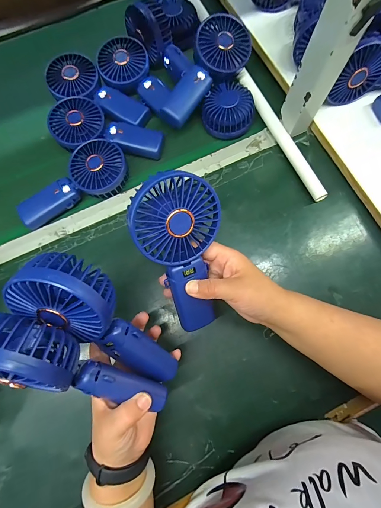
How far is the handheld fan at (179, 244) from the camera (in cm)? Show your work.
Edges: (140, 187), (214, 319)
True size ≈ 15.7 cm
Size in the image = √((214 - 140)² + (319 - 187)²) = 151 px
Focal length ≈ 270 px
Distance = focal length × true size / size in the image = 270 × 15.7 / 151 = 28.1 cm
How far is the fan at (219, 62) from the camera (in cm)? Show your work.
Edges: (230, 15), (180, 126)
True size ≈ 19.5 cm
Size in the image = √((230 - 180)² + (126 - 15)²) = 122 px
Distance = focal length × true size / size in the image = 270 × 19.5 / 122 = 43.2 cm
